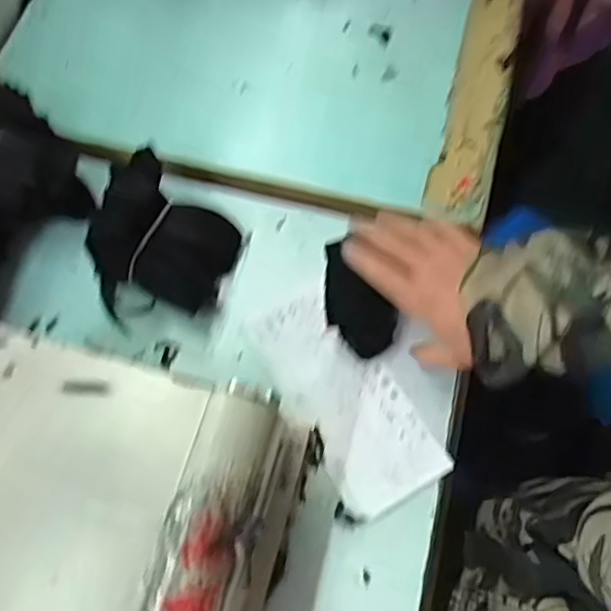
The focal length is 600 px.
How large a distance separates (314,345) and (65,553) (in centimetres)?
26.1

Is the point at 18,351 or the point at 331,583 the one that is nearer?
the point at 18,351

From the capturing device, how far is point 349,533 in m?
0.485

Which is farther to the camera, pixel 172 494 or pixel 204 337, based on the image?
pixel 204 337

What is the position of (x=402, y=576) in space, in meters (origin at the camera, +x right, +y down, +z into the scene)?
(0.077, 0.214, 0.473)

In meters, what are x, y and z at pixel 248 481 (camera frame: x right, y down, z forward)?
(-0.036, 0.111, 0.378)

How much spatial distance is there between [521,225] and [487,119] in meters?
0.511

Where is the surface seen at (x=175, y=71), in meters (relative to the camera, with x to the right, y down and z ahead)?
(-0.135, -0.243, 0.620)

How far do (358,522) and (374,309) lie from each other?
17.9cm

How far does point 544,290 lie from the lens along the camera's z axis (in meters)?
0.400

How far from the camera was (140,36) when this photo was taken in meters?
0.612

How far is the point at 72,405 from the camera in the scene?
383mm

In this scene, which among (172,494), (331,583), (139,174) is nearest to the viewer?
(172,494)

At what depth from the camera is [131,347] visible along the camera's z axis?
0.546m

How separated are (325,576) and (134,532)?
7.25 inches

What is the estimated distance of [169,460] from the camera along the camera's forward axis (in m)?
0.371

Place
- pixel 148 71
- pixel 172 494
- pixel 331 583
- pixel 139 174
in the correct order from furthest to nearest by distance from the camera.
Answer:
pixel 148 71 > pixel 139 174 > pixel 331 583 > pixel 172 494

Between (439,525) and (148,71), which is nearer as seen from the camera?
(439,525)

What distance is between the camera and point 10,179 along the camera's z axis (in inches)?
21.38

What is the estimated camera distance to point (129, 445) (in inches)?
14.81

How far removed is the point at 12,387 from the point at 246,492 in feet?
0.541

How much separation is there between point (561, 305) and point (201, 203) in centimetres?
34.4

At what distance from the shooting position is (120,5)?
61.1cm
